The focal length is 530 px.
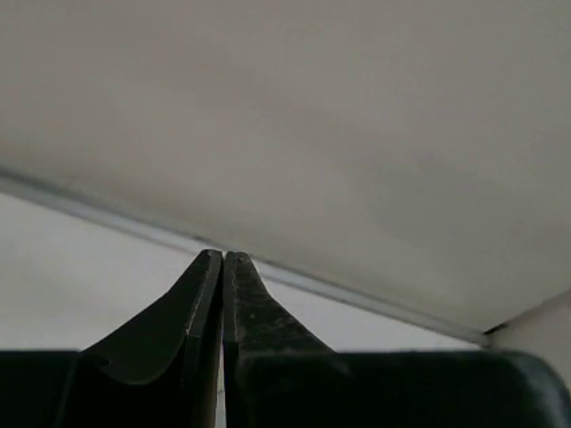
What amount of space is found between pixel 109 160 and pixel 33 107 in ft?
0.358

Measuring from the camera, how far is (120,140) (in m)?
0.610

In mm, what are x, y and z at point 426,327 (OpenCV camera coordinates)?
(242, 195, 941)

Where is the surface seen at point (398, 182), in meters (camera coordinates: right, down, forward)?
(0.142, -0.041, 0.690)

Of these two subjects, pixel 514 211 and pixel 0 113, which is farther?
pixel 514 211

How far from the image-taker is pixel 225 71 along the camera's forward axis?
1.766ft

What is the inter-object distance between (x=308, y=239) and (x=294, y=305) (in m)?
0.103

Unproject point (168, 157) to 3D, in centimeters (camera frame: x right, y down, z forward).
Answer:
(-14.3, -6.9, 63.7)

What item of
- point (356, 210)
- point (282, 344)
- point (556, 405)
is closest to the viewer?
point (556, 405)

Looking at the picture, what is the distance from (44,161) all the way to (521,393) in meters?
0.682

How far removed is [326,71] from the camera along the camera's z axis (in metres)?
0.544

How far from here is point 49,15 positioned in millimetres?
477

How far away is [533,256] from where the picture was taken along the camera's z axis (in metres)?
0.841

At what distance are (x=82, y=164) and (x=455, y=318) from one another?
710 mm

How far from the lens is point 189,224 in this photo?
2.439ft

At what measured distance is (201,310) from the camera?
0.097m

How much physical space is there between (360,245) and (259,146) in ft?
0.842

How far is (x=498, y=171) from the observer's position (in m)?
0.682

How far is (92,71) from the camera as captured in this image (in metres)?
0.530

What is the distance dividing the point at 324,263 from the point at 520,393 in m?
0.806

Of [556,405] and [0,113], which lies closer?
[556,405]

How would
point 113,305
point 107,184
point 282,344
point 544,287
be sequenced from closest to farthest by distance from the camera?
point 282,344, point 113,305, point 107,184, point 544,287

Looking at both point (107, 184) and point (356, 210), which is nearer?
point (107, 184)
